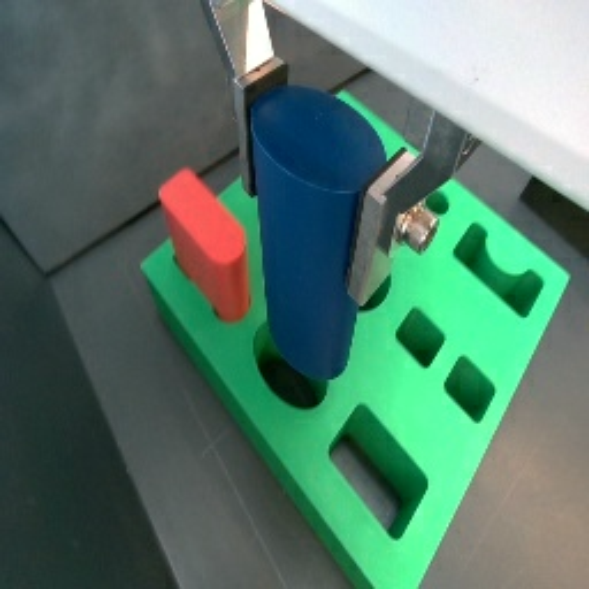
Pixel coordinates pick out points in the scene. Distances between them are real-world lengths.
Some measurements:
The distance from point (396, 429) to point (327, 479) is 4.9 cm.
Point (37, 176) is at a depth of 29.4 cm.
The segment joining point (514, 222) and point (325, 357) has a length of 28.7 cm.
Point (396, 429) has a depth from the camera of 22.0 cm.
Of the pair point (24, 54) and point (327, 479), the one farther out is point (24, 54).
